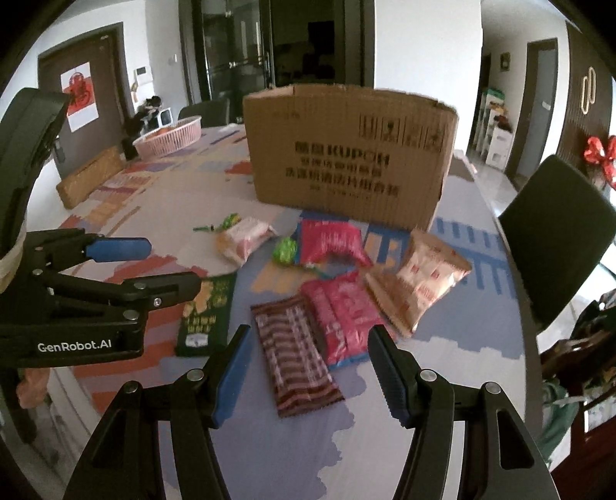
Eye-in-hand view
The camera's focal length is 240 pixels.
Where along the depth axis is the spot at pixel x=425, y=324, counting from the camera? approximately 18 centimeters
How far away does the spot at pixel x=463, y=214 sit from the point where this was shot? approximately 30 centimeters
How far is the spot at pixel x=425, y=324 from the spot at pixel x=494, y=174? approximately 337 centimeters
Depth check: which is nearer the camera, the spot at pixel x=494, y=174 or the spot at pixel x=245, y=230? the spot at pixel x=245, y=230
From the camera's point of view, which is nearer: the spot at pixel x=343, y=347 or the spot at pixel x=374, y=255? the spot at pixel x=343, y=347
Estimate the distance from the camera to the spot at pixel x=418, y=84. approximately 93 centimeters
